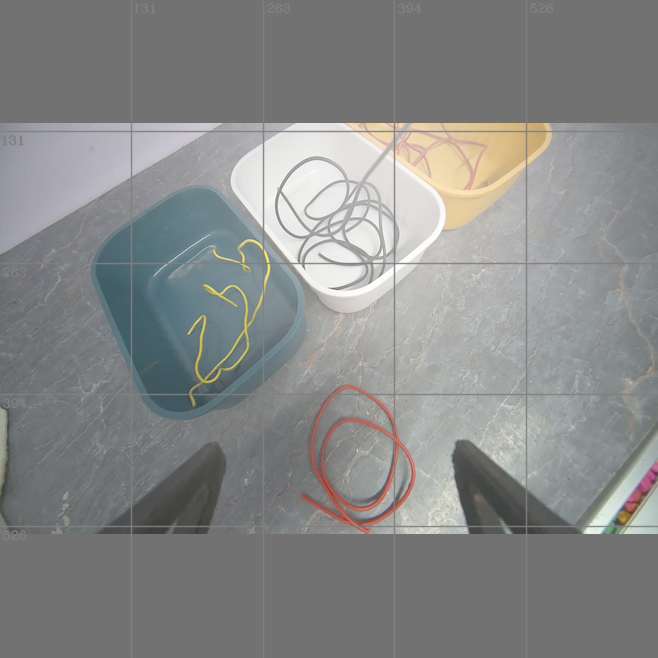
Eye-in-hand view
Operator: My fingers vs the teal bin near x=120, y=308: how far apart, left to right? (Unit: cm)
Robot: Left 22.4 cm
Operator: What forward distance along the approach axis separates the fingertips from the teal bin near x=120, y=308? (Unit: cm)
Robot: 16.9 cm
